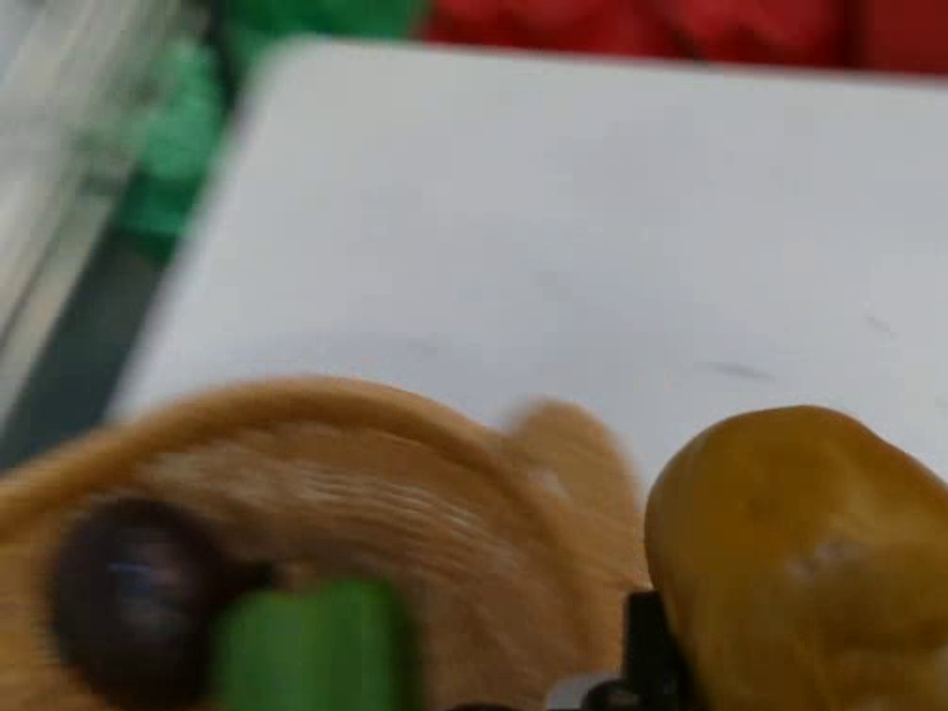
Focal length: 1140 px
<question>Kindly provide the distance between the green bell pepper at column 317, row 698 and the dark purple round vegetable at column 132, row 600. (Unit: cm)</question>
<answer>around 7.9 centimeters</answer>
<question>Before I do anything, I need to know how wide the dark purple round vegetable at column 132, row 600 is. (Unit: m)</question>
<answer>around 0.064 meters</answer>
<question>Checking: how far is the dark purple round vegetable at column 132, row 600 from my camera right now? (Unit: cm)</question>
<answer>around 40.5 centimeters</answer>
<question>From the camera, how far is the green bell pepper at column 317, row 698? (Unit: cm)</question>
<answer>around 38.5 centimeters</answer>
